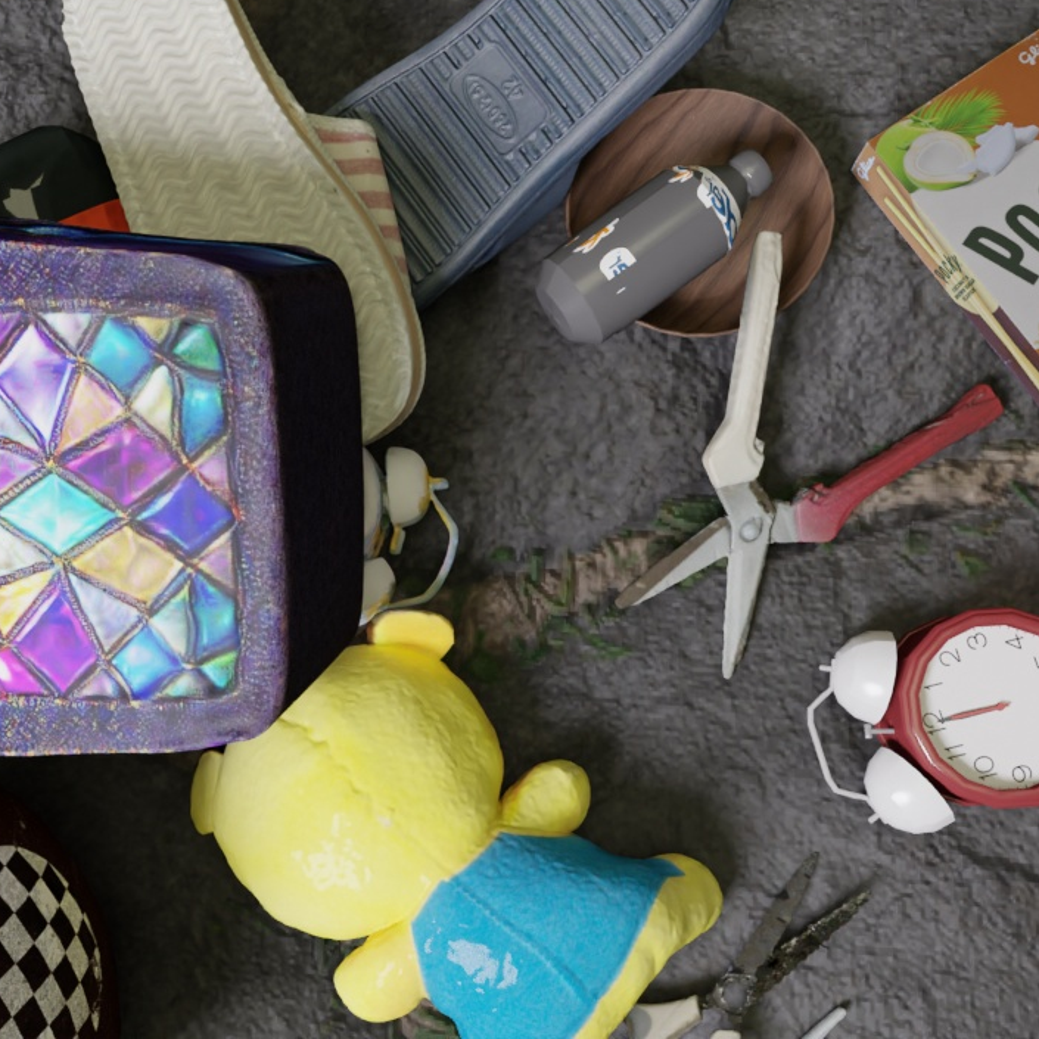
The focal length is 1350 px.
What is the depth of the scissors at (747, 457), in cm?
60.2
